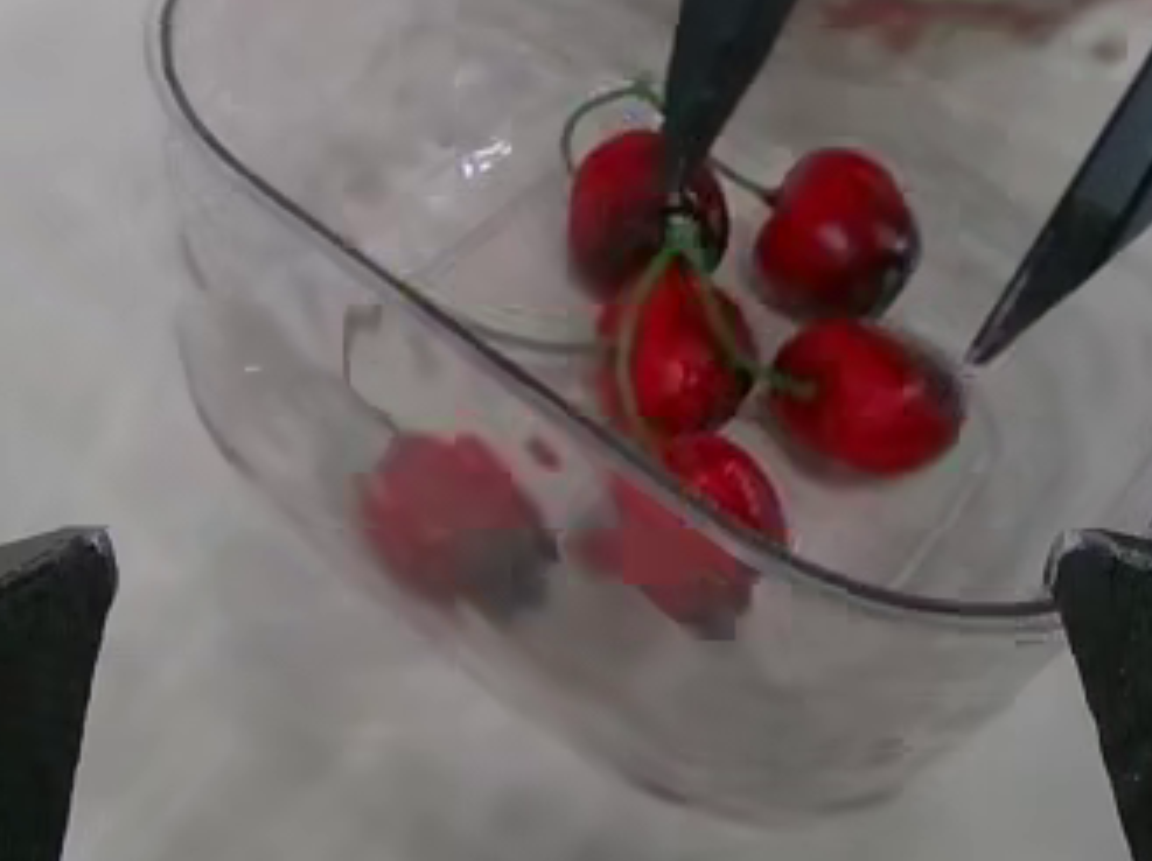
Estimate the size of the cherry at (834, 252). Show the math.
Real size ≈ 3.2 cm
Opposite edges: (807, 313), (877, 161)
Size in the image = √((877 - 807)² + (313 - 161)²) = 167 px
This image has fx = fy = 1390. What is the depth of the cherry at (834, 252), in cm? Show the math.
Depth = focal length · real size / size in the image = 1390 · 3.2 / 167 = 26.6 cm
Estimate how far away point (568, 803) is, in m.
0.208
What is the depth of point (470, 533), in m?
0.233
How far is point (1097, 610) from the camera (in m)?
0.099
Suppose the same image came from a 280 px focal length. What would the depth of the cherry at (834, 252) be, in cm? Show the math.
Depth = focal length · real size / size in the image = 280 · 3.2 / 167 = 5.4 cm
